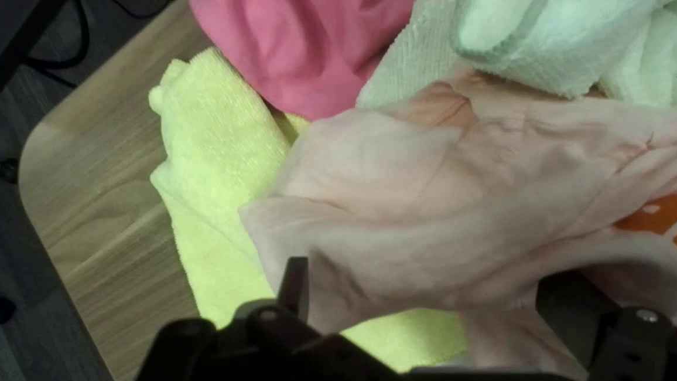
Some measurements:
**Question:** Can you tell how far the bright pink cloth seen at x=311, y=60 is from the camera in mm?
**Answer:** roughly 248 mm

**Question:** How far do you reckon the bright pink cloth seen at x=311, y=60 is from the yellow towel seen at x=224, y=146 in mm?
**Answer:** roughly 72 mm

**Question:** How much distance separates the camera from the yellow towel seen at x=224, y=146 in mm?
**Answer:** roughly 227 mm

